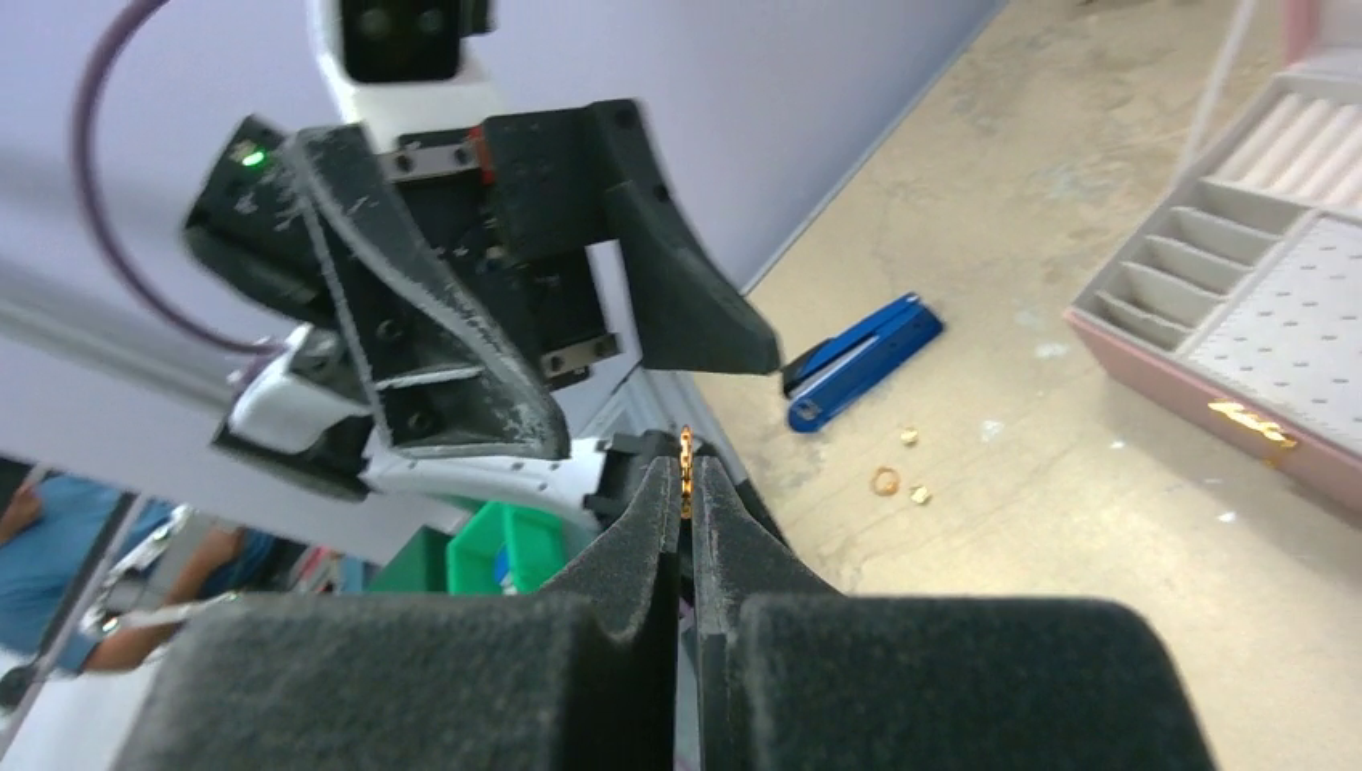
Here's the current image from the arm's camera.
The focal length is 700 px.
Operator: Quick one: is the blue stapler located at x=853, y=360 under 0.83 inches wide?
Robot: No.
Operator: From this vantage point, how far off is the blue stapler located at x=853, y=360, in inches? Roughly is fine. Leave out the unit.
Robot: 23
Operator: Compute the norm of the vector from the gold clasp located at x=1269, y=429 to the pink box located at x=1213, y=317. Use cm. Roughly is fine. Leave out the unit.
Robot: 6
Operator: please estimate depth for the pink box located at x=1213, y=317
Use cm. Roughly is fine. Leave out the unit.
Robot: 35
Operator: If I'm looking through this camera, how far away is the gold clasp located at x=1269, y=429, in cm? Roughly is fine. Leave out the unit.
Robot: 32
